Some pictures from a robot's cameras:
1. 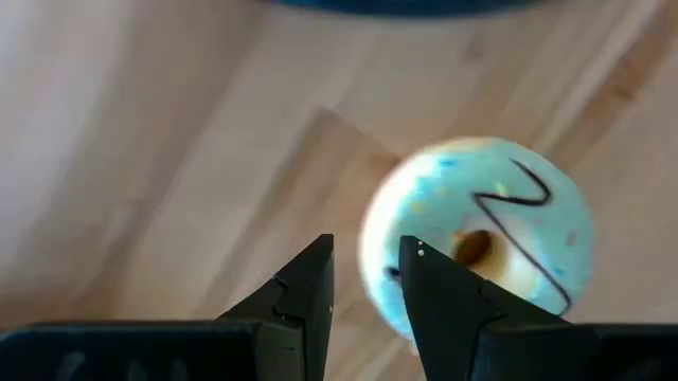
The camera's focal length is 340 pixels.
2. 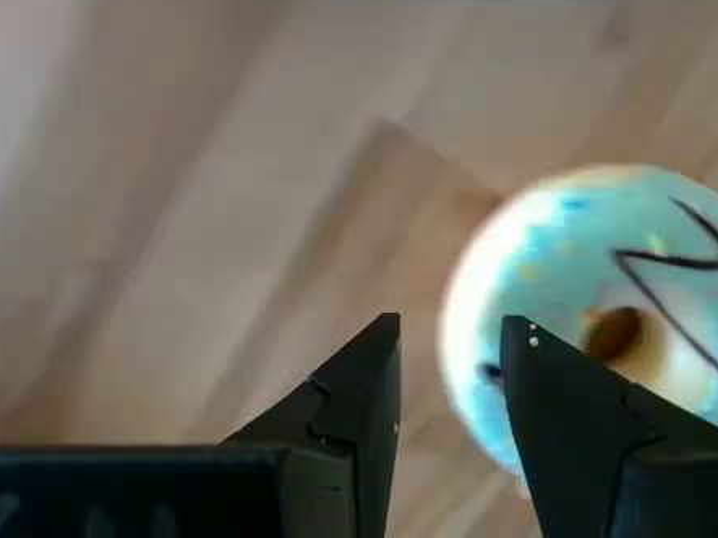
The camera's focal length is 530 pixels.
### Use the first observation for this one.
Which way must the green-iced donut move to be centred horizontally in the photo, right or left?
left

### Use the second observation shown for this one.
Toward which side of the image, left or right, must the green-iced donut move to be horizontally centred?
left

